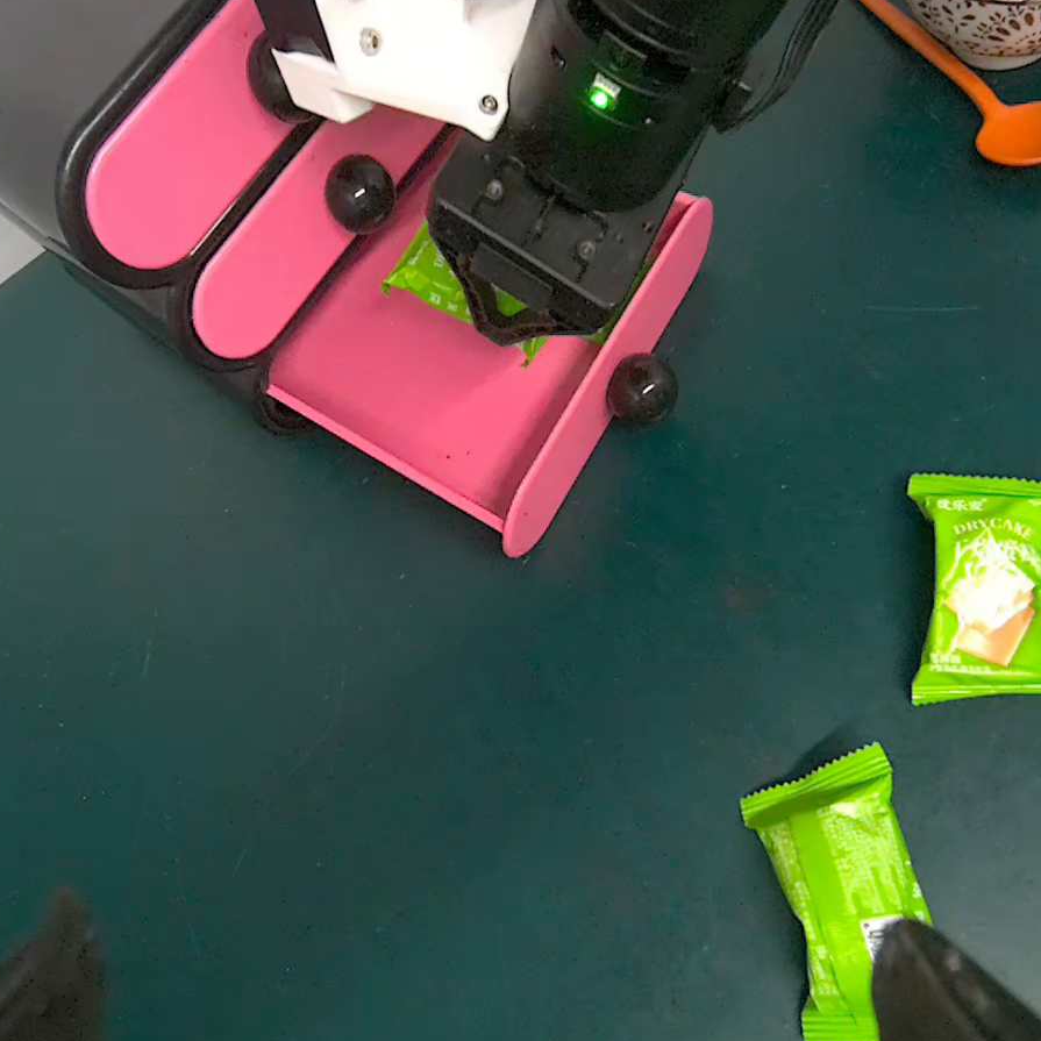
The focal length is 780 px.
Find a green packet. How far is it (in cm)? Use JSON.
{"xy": [824, 820], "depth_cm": 26.7}
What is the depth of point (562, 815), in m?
0.312
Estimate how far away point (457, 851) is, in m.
0.319
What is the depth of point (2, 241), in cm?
52.6
